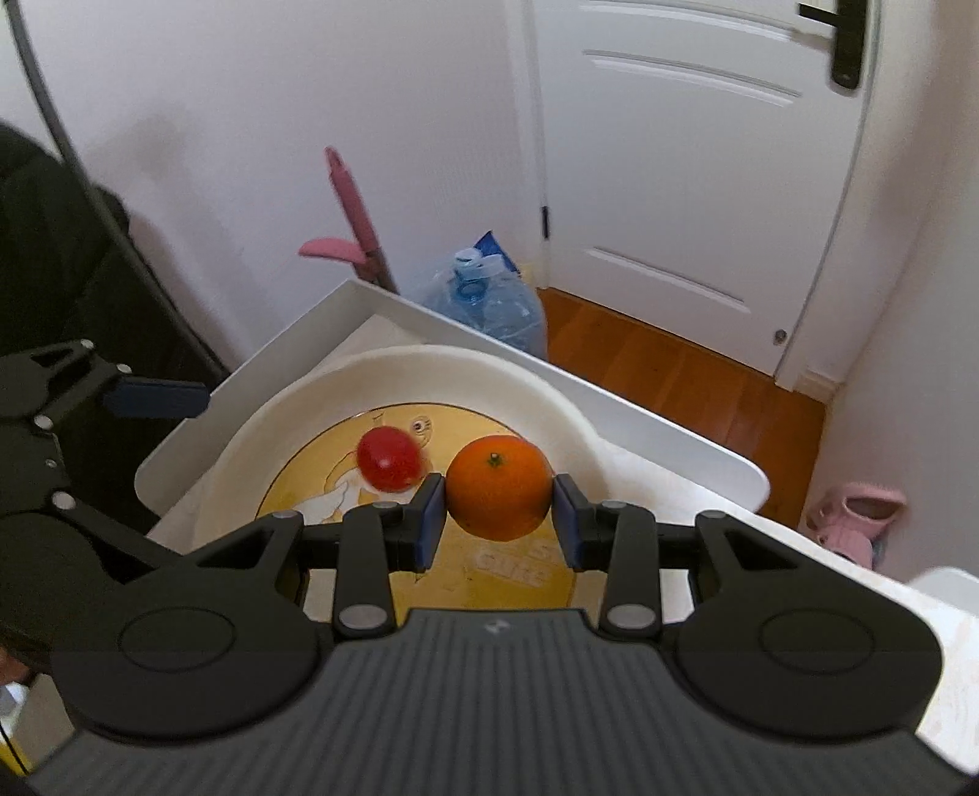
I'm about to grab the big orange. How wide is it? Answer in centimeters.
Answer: Approximately 3.1 cm
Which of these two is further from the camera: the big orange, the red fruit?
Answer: The red fruit
